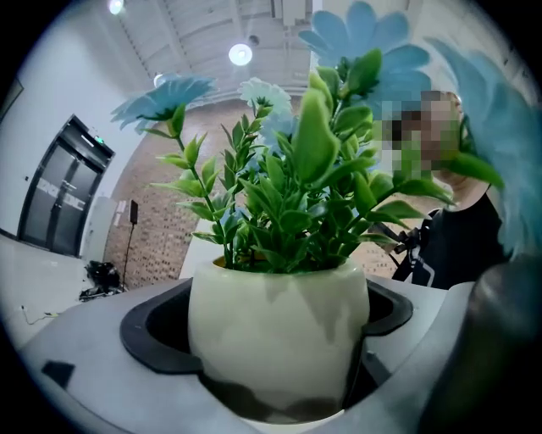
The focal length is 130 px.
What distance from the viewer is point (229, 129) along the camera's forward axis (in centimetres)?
243.6

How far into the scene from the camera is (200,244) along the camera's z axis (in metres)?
1.50

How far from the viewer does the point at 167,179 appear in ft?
6.87

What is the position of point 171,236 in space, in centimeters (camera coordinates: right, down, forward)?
(-162.1, 32.2, 169.2)

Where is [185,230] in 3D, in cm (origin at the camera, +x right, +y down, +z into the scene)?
(-135.1, 23.2, 170.5)

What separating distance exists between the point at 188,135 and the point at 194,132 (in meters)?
0.17

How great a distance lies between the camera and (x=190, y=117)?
288.4 cm

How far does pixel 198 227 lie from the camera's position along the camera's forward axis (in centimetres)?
162.7

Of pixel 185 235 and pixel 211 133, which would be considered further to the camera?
pixel 211 133

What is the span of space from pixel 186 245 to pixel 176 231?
319 mm

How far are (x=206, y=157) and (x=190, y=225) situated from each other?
136.0cm

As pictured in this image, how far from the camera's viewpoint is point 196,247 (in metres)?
1.48

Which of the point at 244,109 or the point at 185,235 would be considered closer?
the point at 185,235

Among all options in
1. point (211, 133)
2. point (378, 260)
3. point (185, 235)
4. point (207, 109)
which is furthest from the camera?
point (207, 109)

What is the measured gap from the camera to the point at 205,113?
2.86 m

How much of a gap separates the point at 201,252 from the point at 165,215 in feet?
3.65

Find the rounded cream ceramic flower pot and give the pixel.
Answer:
[275, 331]

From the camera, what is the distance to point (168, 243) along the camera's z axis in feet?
5.42
